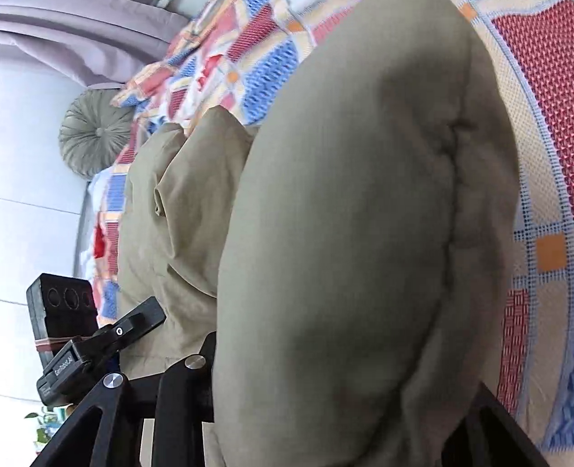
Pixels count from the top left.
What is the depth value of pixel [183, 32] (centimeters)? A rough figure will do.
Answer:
about 54 cm
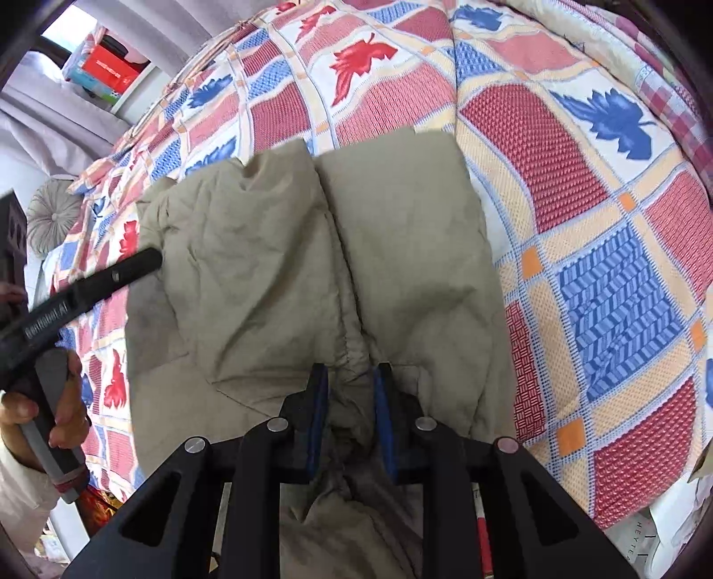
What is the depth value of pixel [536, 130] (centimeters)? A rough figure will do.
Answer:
about 16 cm
